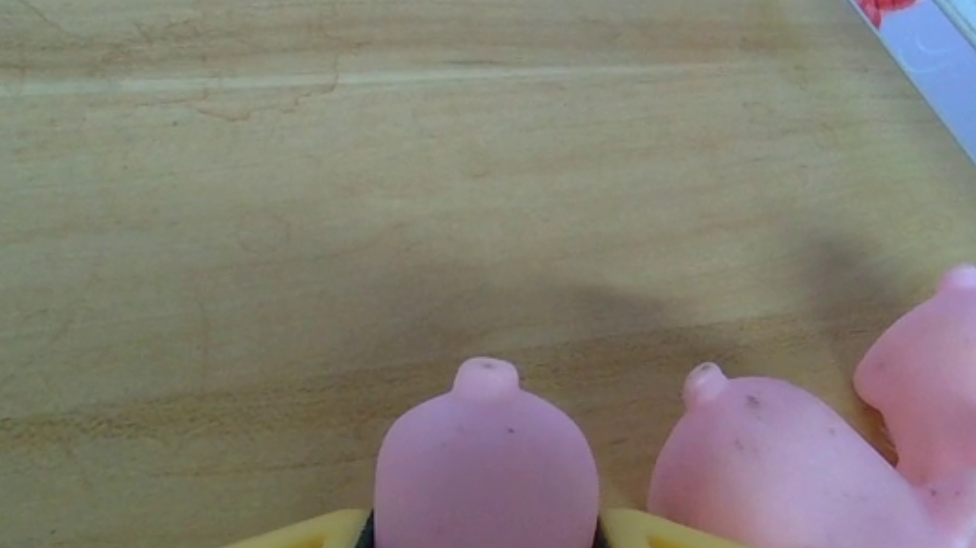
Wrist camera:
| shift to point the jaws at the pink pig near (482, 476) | Left: 0.000 m / up: 0.011 m |
